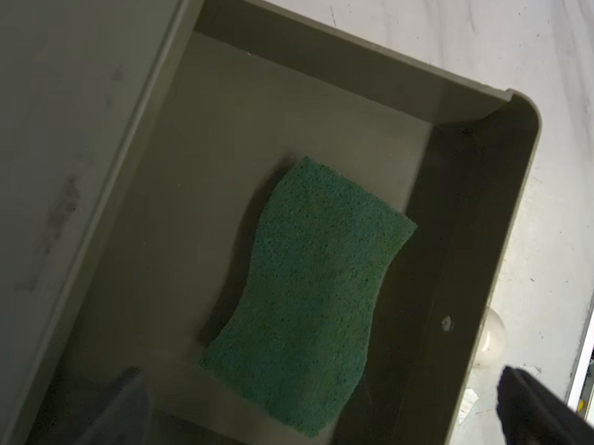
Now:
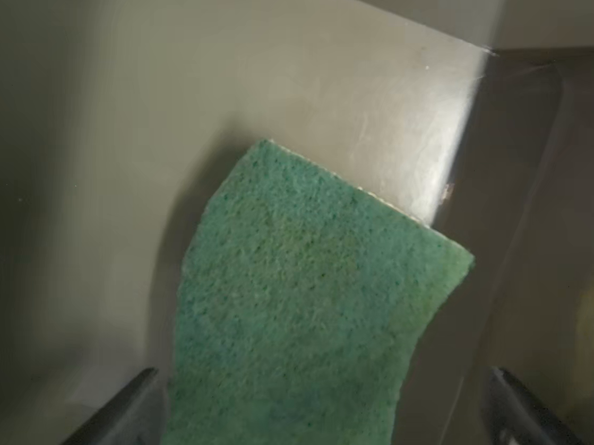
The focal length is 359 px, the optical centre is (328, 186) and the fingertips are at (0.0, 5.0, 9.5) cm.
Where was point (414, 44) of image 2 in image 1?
[394, 120]
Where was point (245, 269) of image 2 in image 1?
[292, 220]
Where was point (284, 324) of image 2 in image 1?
[311, 251]
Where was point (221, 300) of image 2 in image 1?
[279, 236]
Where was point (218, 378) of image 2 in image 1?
[273, 282]
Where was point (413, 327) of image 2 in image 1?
[382, 261]
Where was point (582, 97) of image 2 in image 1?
[483, 149]
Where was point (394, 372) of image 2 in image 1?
[372, 287]
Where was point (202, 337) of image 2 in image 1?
[266, 257]
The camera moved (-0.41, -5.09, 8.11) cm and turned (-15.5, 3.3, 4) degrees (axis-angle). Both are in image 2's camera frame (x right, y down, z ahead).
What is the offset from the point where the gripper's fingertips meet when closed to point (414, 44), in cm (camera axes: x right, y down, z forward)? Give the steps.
In image 1: (394, 120)
Lens distortion: small
Corrected for the turn = (394, 120) rotated by (15.5, -3.3, -4) degrees = (369, 8)
Shift in x = 369 - 414 = -45 px
Pixels from centre = 369 - 328 = 41 px
Depth = (focal length * move right - pixels from centre * move ahead) / shift = (359 * (-0.41) - 41 * 8.11) / (-45) = (-147.19 - 332.51) / (-45) = -479.7 / (-45) = 10.7 cm
Right of the camera: about 2.6 cm
Down from the camera: about -4.0 cm
Offset = (right, down, depth) - fingertips = (2.6, -4.0, 10.7) - (0.0, 5.0, 9.5) = (2.6, -9.0, 1.2) cm
Between the fingers? no
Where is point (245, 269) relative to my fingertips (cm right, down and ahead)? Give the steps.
In image 1: (292, 220)
Lens distortion: small
Corrected for the turn = (292, 220) rotated by (15.5, -3.3, -4) degrees = (269, 125)
Shift in y = 125 - 269 = -144 px
Pixels from centre = 125 - 186 = -61 px
Depth = (focal length * move down - pixels from centre * move ahead) / shift = (359 * (-5.09) - (-61) * 8.11) / (-144) = (-1827.31 - (-494.71)) / (-144) = -1332.6 / (-144) = 9.3 cm
Right of the camera: about -2.1 cm
Down from the camera: about 2.0 cm
Offset = (right, down, depth) - fingertips = (-2.1, 2.0, 9.3) - (0.0, 5.0, 9.5) = (-2.1, -3.0, -0.2) cm
Between the fingers? no
